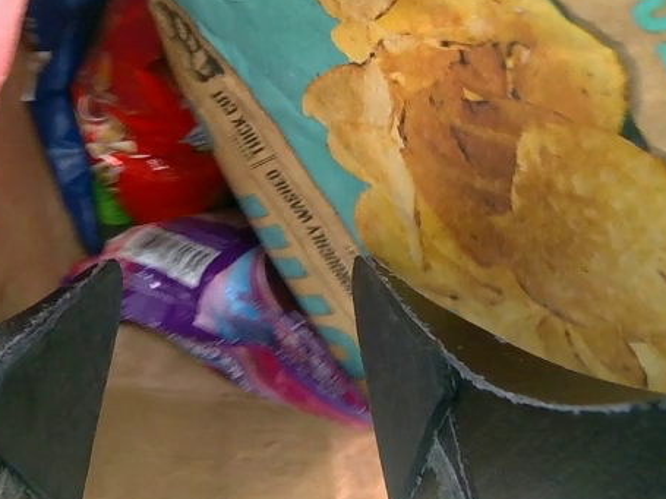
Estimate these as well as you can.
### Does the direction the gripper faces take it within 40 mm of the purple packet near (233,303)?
no

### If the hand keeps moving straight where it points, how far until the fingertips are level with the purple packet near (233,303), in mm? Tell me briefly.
20 mm more.

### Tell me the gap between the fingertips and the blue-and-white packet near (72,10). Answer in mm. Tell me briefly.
Around 143 mm, I'd say.

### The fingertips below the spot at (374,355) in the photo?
No.

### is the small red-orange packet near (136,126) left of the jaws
yes

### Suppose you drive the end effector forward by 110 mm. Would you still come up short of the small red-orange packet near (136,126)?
no

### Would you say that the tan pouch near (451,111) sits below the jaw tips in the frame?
No.

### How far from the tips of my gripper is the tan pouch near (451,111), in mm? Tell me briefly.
70 mm in a straight line.

